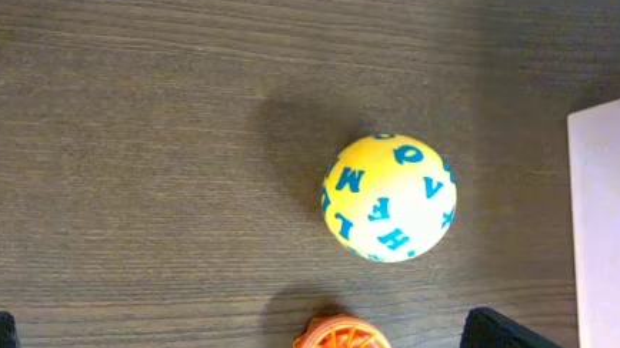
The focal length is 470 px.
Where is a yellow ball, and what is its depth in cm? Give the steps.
Position in the image: (389, 193)
Opposite edges: (322, 198), (456, 198)
Apparent span = 456 − 322 = 134 px
Physical span ≈ 6.3 cm
Distance from the camera = focal length × physical span ÷ apparent span = 470 × 6.3 ÷ 134 = 22.1 cm
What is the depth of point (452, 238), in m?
0.280
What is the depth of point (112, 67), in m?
0.266
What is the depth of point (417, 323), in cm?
27.0
